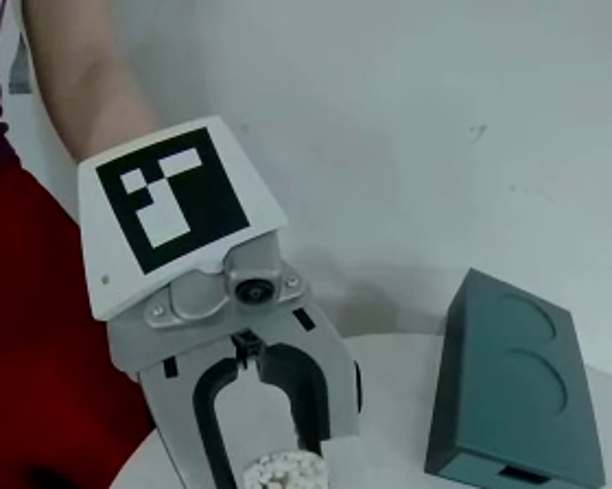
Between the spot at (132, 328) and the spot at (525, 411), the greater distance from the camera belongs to the spot at (525, 411).
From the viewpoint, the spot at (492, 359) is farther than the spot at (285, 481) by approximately 0.14 m.
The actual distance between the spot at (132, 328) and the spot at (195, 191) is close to 0.07 m.
